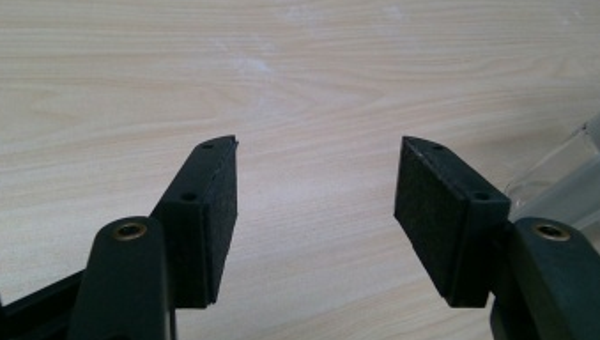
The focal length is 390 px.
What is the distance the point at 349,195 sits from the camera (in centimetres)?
22.2

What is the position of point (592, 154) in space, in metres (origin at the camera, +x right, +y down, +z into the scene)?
(0.147, -0.008, 0.195)

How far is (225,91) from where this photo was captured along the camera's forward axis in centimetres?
24.4

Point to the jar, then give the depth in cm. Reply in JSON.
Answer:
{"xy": [599, 176], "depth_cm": 16.5}

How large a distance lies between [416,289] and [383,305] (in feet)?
0.073

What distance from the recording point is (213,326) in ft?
0.534

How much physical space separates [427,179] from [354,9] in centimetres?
29.0

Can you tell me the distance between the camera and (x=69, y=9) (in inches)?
9.83

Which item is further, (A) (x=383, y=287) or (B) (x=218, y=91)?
(B) (x=218, y=91)

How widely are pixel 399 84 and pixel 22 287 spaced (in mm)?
263

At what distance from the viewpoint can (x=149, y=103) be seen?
0.223 metres

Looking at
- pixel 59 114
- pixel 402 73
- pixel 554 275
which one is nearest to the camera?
pixel 554 275

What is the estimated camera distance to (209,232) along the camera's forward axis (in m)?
0.079

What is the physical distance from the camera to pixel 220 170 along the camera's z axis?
91 millimetres

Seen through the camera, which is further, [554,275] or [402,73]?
[402,73]

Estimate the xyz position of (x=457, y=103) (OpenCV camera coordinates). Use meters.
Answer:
(0.123, -0.052, 0.302)

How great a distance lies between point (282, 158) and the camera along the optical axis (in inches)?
8.85

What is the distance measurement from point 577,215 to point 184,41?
0.247 meters
